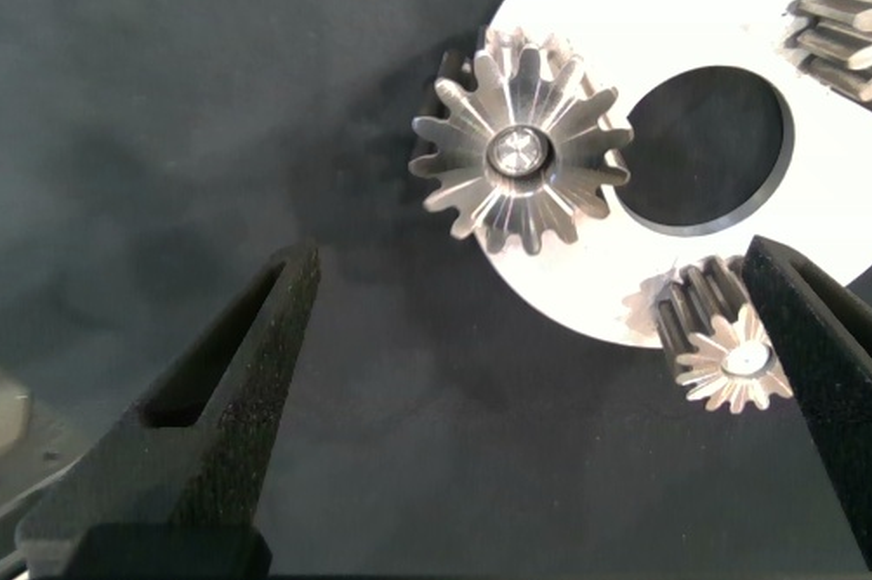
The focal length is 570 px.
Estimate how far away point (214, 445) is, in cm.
7.5
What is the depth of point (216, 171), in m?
0.176
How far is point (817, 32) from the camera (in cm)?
13.6
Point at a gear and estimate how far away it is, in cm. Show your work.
Pixel: (525, 164)
Endpoints: (459, 211), (588, 82)
Size in pixels = sqrt((588 - 459)^2 + (211 - 82)^2) = 182 px
Real size ≈ 4.1 cm
Depth = focal length * real size / size in pixels = 570 * 4.1 / 182 = 12.8 cm
